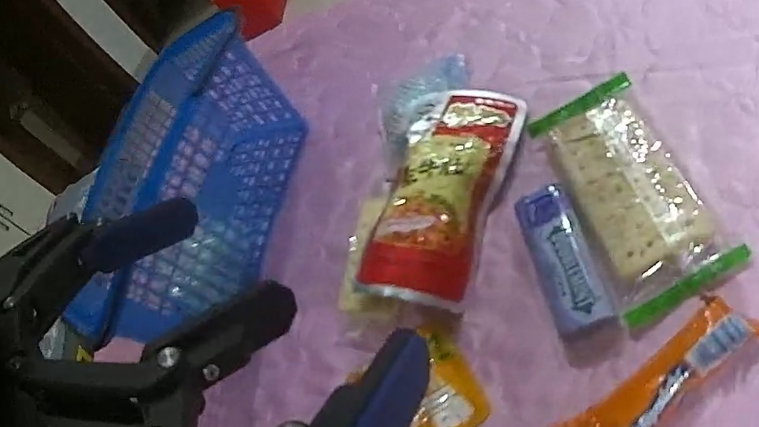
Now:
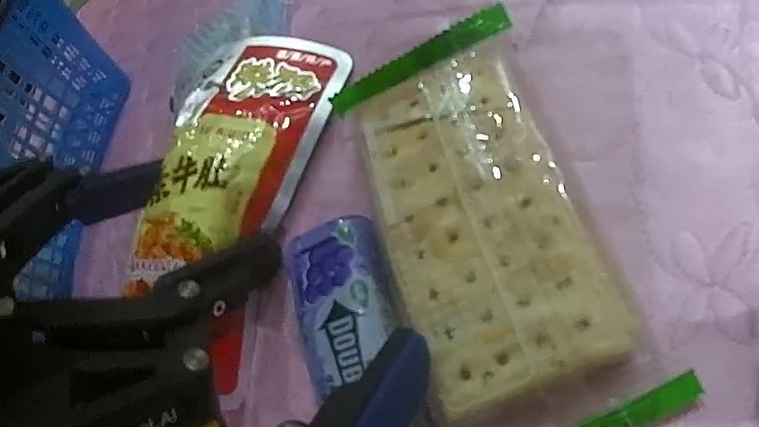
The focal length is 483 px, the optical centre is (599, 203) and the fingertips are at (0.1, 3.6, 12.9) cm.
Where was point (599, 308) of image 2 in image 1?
[698, 215]
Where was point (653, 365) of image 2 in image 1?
[727, 246]
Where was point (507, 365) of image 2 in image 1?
[652, 247]
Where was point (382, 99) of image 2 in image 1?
[563, 125]
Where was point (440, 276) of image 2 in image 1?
[613, 208]
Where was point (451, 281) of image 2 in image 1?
[620, 209]
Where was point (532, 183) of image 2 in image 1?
[657, 162]
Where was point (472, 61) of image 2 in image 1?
[614, 104]
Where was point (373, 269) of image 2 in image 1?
[573, 208]
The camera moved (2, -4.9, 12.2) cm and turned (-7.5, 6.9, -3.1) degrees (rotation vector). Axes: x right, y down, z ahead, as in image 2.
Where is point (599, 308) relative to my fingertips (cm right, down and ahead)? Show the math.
In image 1: (698, 215)
Lens distortion: small
Corrected for the turn = (698, 215) rotated by (7.5, -6.9, 3.1) degrees = (640, 156)
Shift in y = 156 - 308 = -152 px
Pixels from centre = 156 - 203 = -47 px
Depth = (focal length * move down - pixels from centre * move ahead) / shift = (483 * (-4.9) - (-47) * 12.2) / (-152) = (-2366.7 - (-573.4)) / (-152) = -1793.3 / (-152) = 11.8 cm
Right of the camera = (x - centre x) * depth / focal length = (599 - 599) * 11.8 / 483 = 0.0 cm
Down from the camera = (y - centre y) * depth / focal length = (308 - 203) * 11.8 / 483 = 2.6 cm
From the fingertips = (right, down, depth) - fingertips = (0.0, 2.6, 11.8) - (0.1, 3.6, 12.9) = (-0.1, -1.0, -1.1) cm
Between the fingers? maybe
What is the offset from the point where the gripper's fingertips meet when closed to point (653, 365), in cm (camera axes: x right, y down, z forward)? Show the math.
In image 1: (727, 246)
Lens distortion: small
Corrected for the turn = (727, 246) rotated by (7.5, -6.9, 3.1) degrees = (665, 187)
Shift in y = 187 - 365 = -178 px
Pixels from centre = 187 - 203 = -16 px
Depth = (focal length * move down - pixels from centre * move ahead) / shift = (483 * (-4.9) - (-16) * 12.2) / (-178) = (-2366.7 - (-195.2)) / (-178) = -2171.5 / (-178) = 12.2 cm
Right of the camera ≈ 1.4 cm
Down from the camera ≈ 4.3 cm
From the fingertips = (right, down, depth) - fingertips = (1.4, 4.3, 12.2) - (0.1, 3.6, 12.9) = (1.3, 0.7, -0.7) cm
Between the fingers? yes
